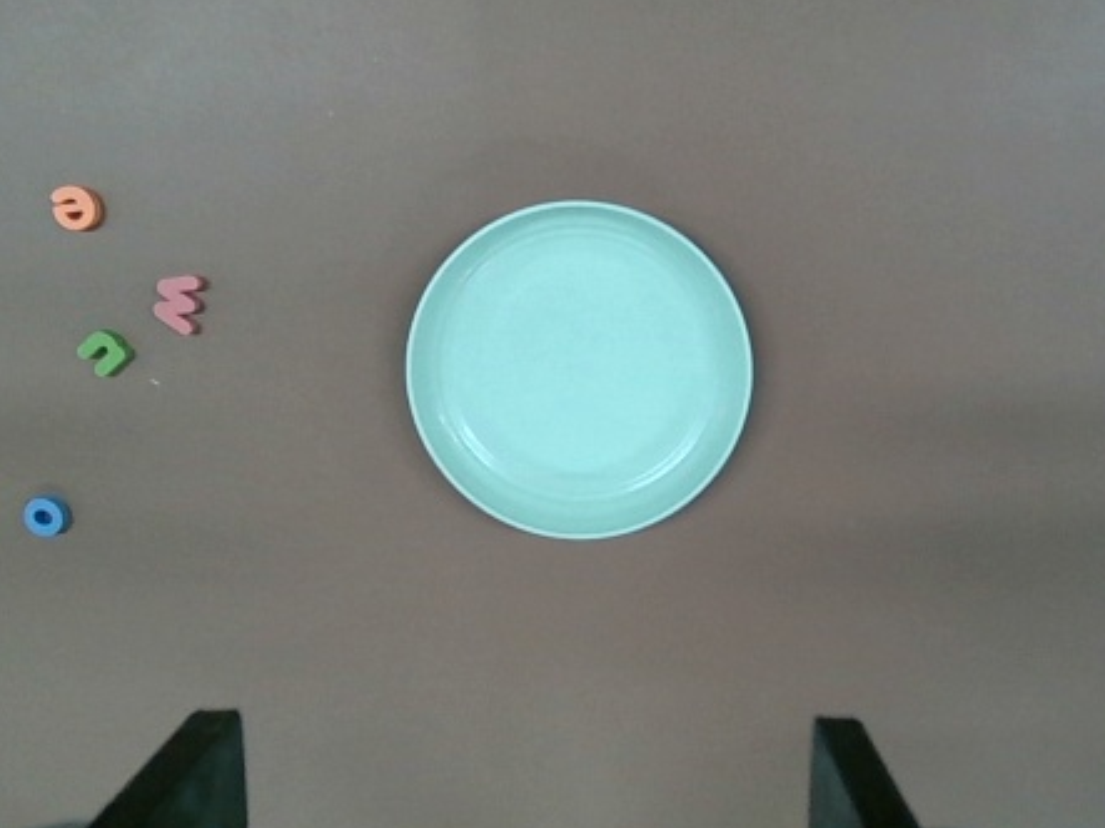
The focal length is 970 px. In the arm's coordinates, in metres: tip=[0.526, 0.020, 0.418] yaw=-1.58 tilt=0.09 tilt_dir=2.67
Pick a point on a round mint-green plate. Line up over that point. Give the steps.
Round mint-green plate: pixel (579, 365)
Spot straight below the gripper: (601, 352)
Gap right in the image ≈ -0.013 m
Gap up in the image ≈ -0.008 m
Image right, in the arm's axes = (cos(yaw), sin(yaw)) = (cos(-1.58), sin(-1.58)) = (-0.009, -1.000)
Image up, in the arm's axes = (-sin(yaw), cos(yaw)) = (1.000, -0.009)
Move = gap right × image right + gap up × image up = -0.013 × (-0.009, -1.000) + (-0.008) × (1.000, -0.009) = (-0.008, 0.013) m
Goal = tip + move = (0.526, 0.020) + (-0.008, 0.013) = (0.518, 0.033) m
Length of the move = √((-0.008)² + 0.013²) = 0.015 m
Lined up to begin with (within 0.02 m)? 0.015 < 0.02, so yes
